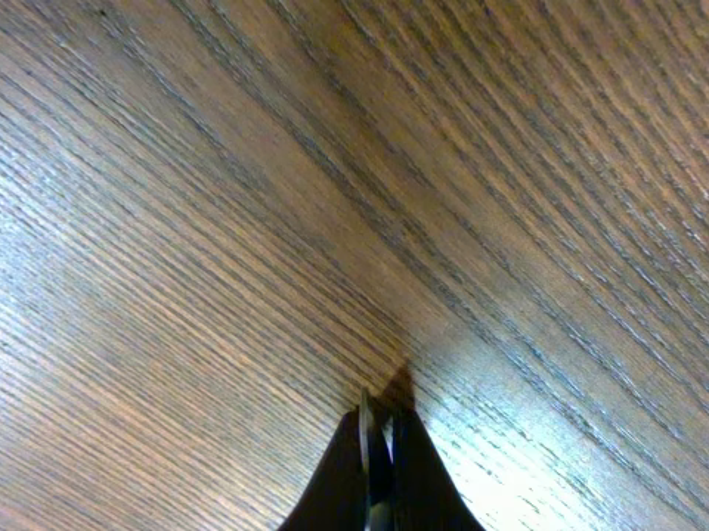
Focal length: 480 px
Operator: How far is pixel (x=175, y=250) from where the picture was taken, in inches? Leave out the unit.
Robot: 3.4
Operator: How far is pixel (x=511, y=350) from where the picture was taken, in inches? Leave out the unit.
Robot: 3.4
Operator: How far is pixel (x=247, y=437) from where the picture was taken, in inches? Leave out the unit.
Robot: 3.9
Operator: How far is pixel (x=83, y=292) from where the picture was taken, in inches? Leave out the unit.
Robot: 3.6
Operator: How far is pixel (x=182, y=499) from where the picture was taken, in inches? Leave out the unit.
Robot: 4.3
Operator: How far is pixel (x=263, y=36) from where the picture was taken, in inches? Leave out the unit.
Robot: 2.8
